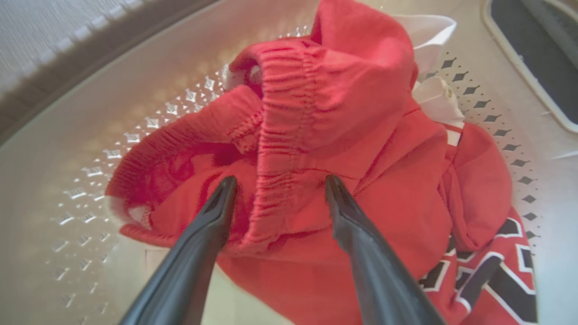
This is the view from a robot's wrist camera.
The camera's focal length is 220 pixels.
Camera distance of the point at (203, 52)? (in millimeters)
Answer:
It's about 109 mm away.
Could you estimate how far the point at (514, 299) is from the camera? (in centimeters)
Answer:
The point at (514, 299) sits about 11.0 cm away.
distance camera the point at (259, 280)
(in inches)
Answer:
Its depth is about 4.6 in.
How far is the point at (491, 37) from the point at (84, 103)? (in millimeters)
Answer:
Close to 212 mm.
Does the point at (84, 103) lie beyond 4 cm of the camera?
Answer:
Yes
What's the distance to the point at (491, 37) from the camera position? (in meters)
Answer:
About 0.120 m.
